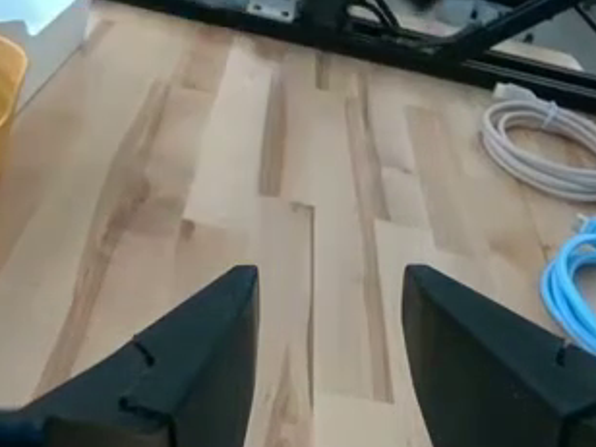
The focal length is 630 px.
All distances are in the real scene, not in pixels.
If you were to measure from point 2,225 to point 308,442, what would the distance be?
0.730ft

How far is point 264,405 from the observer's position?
327 millimetres

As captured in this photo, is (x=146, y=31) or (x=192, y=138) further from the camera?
(x=146, y=31)

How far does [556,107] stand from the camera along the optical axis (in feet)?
2.23

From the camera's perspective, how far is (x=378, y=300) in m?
0.41

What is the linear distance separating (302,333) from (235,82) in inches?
12.16

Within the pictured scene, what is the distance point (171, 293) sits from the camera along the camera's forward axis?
14.55 inches

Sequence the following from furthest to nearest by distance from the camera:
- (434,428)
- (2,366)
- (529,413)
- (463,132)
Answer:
(463,132) > (2,366) > (434,428) > (529,413)

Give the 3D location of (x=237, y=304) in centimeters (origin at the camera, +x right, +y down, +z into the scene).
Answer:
(-0.9, 1.1, 8.9)

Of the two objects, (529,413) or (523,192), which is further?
(523,192)

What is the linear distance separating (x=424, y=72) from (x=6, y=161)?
481 mm

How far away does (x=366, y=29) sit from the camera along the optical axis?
0.73 m

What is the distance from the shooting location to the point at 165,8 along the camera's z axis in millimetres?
684

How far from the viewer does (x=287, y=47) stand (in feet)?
2.29

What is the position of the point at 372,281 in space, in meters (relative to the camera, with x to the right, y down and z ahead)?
(0.049, 0.038, 0.422)

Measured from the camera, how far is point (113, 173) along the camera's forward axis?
0.44 metres

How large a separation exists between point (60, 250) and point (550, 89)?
1.928 ft

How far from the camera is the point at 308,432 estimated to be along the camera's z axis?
0.32 m

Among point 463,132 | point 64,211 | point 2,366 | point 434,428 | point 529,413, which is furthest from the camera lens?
point 463,132

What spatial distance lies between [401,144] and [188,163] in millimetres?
210

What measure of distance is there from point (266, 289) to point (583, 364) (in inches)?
12.84

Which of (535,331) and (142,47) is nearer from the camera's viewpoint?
(535,331)

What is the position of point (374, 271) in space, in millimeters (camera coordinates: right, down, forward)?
(51, 32, 429)
